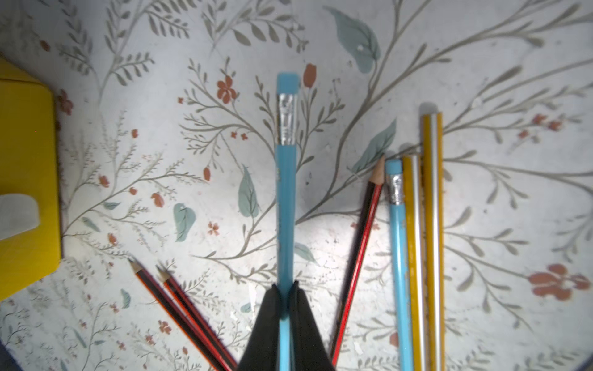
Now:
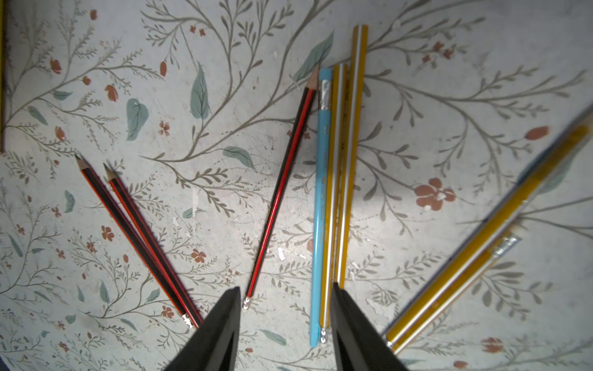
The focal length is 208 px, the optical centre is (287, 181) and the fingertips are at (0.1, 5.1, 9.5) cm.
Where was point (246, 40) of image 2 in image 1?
[293, 139]
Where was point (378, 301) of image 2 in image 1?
out of view
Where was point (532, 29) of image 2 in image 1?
out of view
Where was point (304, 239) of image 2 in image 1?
[385, 332]
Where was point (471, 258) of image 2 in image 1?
out of view
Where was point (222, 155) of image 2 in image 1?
[277, 250]
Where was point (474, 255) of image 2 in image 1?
out of view
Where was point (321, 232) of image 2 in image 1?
[408, 327]
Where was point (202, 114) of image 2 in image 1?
[252, 213]
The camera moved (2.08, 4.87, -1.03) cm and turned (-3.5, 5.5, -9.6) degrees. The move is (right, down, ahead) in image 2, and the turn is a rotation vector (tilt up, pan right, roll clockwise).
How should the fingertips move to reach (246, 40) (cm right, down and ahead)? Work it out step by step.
Same point in image 1: (293, 139)
Lens distortion: small, but non-square pixels can throw off triangulation
Depth by eye ~ 12.2 cm
Right of the camera ~ -2.4 cm
Down from the camera ~ -7.7 cm
Offset = (right, down, depth) - fingertips = (-2.4, -7.7, 12.2) - (0.1, 5.1, 9.5) = (-2.5, -12.8, 2.7) cm
Between the fingers? no
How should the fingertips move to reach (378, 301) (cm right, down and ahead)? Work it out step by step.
Same point in image 1: out of view, so can't triangulate
Depth by eye ~ 14.7 cm
Right of the camera ~ 6.4 cm
Down from the camera ~ 7.9 cm
Offset = (right, down, depth) - fingertips = (6.4, 7.9, 14.7) - (0.1, 5.1, 9.5) = (6.3, 2.8, 5.2) cm
Between the fingers? no
